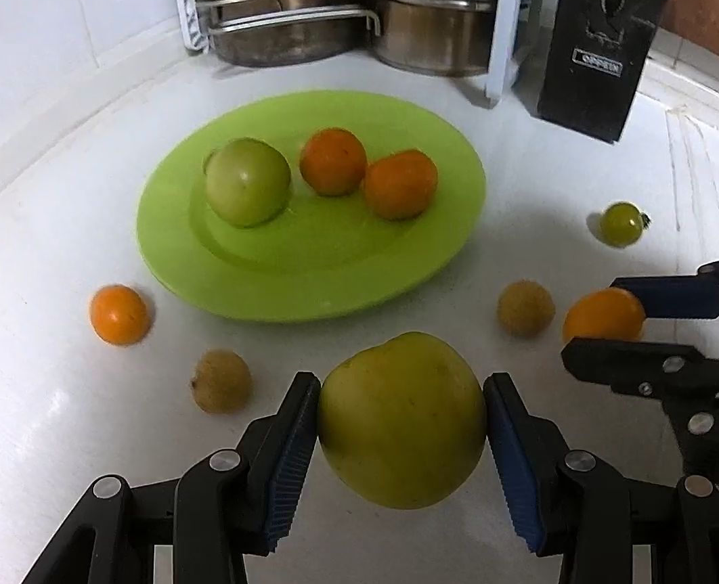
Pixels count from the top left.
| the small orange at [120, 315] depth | 18.4 centimeters. |
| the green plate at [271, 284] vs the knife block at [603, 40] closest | The green plate. |
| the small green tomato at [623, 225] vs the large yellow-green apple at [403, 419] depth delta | 11.6 centimeters. |
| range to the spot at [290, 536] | 14.4 centimeters. |
